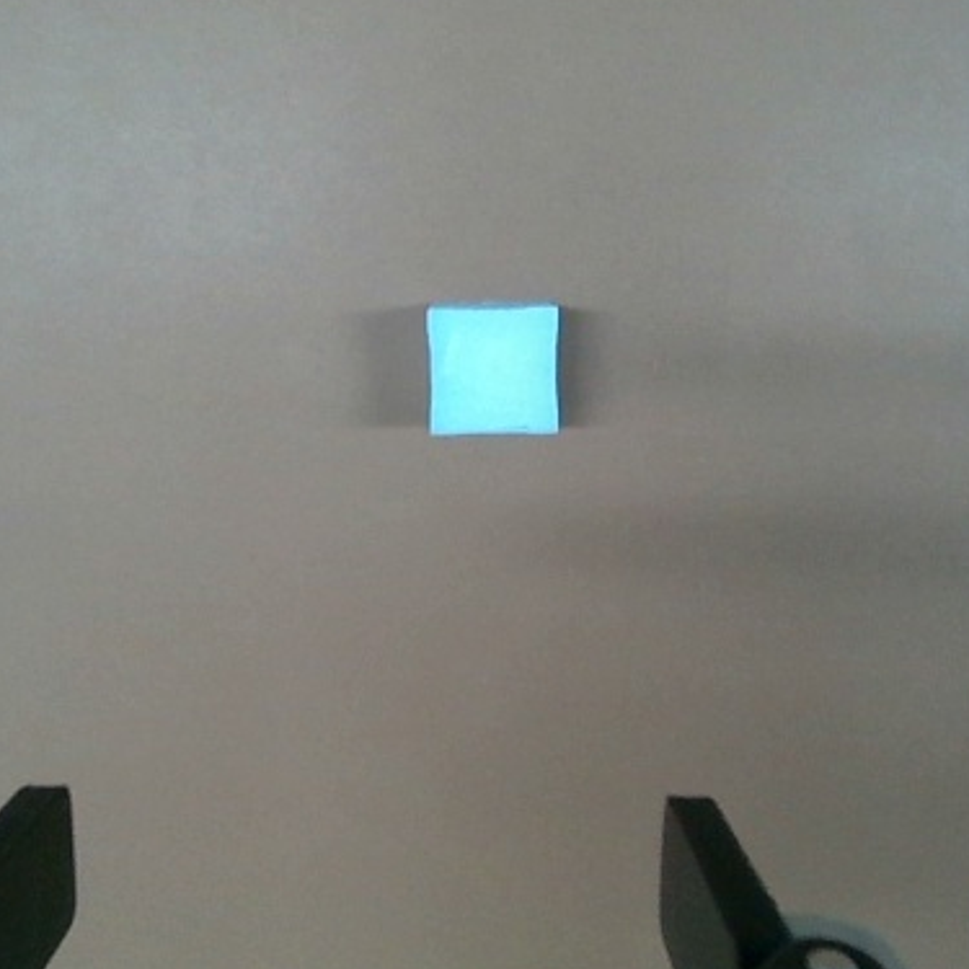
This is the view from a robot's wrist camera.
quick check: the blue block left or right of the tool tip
right
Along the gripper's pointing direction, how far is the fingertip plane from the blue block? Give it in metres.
0.315 metres
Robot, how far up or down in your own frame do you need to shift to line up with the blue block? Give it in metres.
up by 0.094 metres
